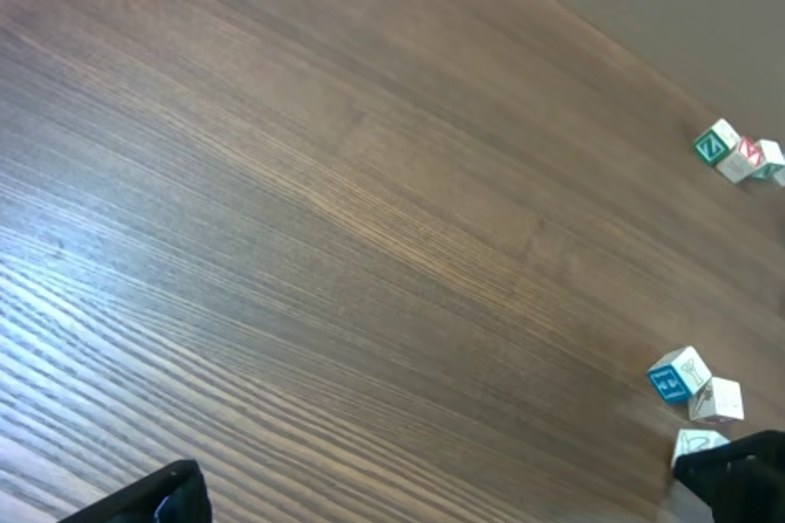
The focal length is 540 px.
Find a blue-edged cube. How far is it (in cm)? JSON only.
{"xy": [678, 374], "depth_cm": 40.3}
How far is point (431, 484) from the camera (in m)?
0.327
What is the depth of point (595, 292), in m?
0.437
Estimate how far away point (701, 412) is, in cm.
41.4
